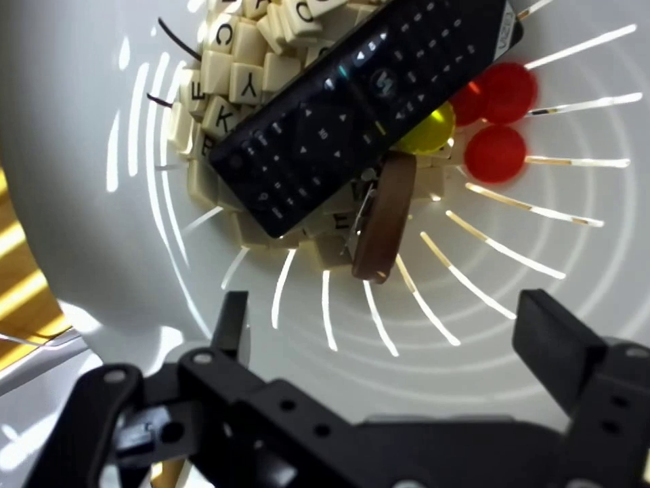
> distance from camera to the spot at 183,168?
About 22.9 centimetres from the camera.
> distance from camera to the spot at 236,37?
About 23.9 centimetres from the camera.
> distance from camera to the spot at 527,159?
About 27.3 centimetres from the camera.
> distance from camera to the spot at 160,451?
About 11.0 centimetres from the camera.
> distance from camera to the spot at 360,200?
About 26.5 centimetres from the camera.
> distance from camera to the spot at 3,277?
About 26.9 centimetres from the camera.
